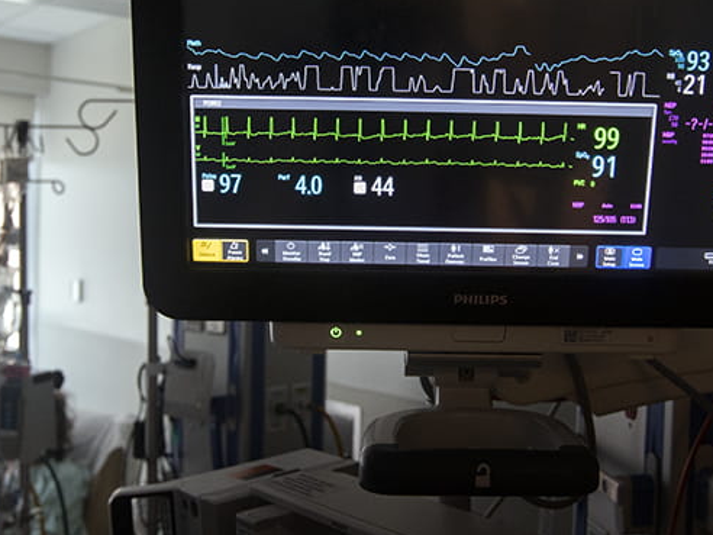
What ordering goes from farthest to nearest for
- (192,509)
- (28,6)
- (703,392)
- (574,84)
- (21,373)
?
(28,6) → (21,373) → (192,509) → (703,392) → (574,84)

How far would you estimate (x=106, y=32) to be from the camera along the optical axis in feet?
16.0

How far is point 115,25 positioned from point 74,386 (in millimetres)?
2327

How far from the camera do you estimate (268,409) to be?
2532mm

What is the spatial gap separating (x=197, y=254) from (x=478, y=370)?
0.29 meters

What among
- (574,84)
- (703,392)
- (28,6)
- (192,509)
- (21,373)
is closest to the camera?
(574,84)

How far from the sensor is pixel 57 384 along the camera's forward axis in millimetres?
2732

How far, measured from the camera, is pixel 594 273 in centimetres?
73

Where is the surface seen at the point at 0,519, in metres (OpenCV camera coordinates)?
(-1.19, 0.84, 2.65)

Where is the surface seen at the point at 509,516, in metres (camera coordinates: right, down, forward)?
(0.33, 0.54, 1.71)

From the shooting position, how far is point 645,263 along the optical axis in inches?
28.6

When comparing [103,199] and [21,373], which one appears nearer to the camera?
[21,373]

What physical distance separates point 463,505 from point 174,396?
181 cm

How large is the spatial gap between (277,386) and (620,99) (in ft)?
6.53

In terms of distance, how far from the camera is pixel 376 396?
2770 millimetres

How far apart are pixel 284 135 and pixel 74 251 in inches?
188

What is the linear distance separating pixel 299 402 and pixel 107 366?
8.31 feet

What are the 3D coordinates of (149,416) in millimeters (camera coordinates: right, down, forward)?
(-610, 439, 2337)

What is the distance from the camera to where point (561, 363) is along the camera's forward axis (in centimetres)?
81

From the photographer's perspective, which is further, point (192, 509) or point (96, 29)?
point (96, 29)

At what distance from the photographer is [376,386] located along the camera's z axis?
2763 millimetres

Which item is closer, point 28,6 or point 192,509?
point 192,509

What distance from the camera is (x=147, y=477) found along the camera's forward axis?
2.40 m
